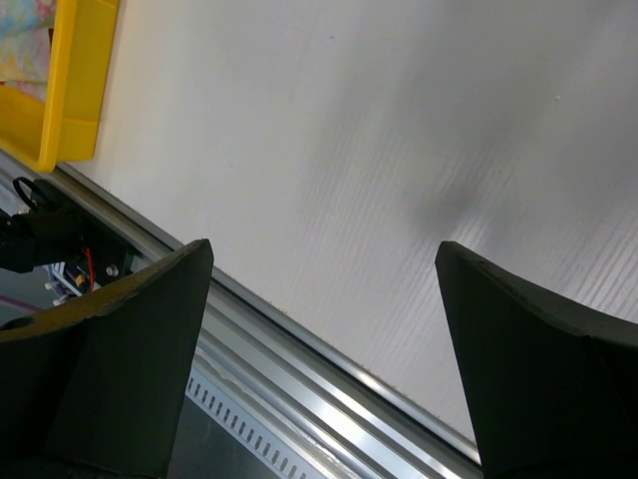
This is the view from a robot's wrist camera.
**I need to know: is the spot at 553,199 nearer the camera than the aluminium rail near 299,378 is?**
Yes.

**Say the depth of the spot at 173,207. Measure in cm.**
42.8 cm.

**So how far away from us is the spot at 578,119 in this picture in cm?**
25.5 cm.

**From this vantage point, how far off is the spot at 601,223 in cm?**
25.2 cm.

